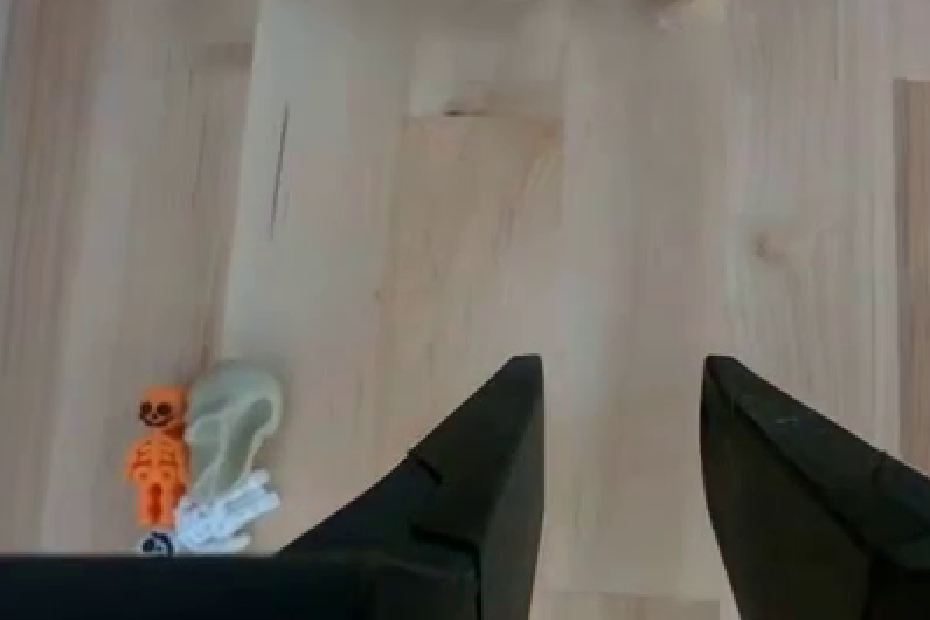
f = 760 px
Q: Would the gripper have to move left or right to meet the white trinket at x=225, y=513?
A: left
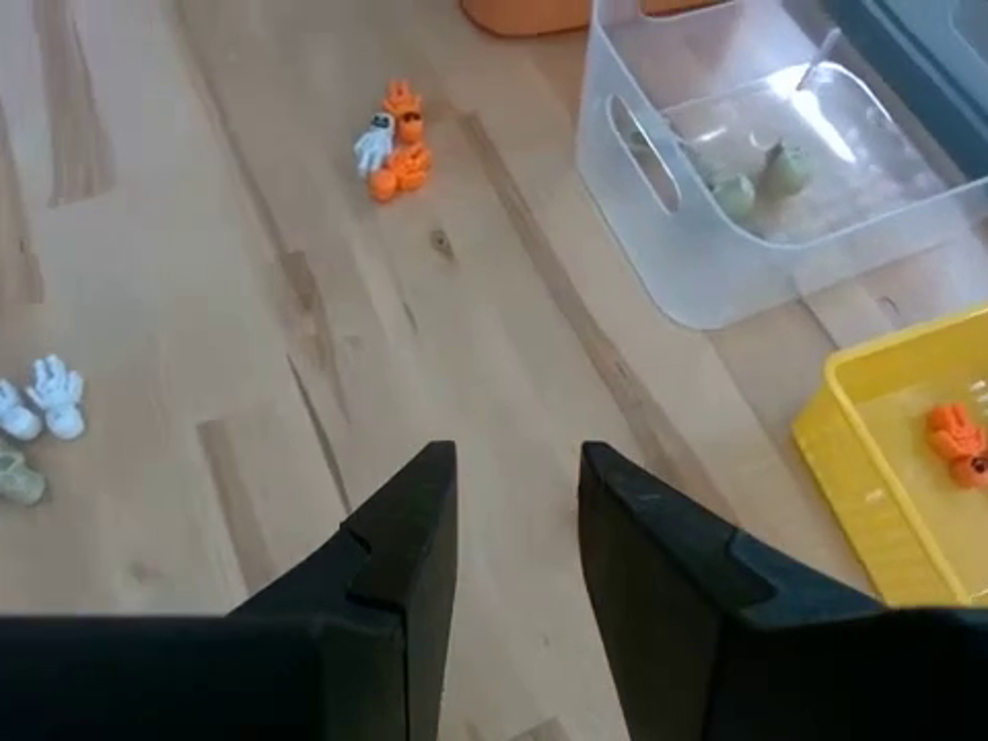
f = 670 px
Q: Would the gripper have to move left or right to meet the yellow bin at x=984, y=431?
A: right
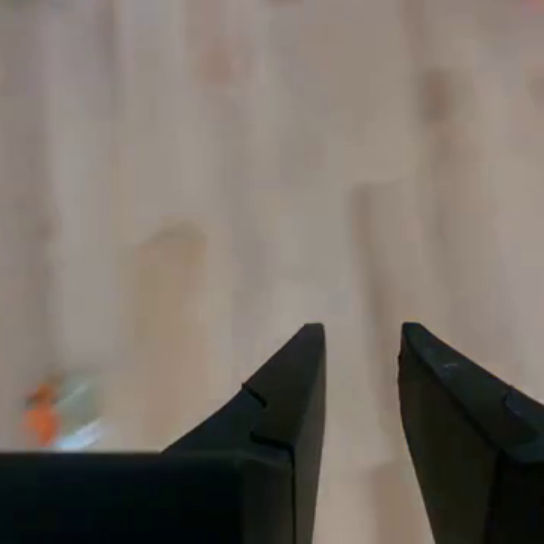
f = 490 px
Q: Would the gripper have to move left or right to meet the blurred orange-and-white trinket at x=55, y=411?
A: left
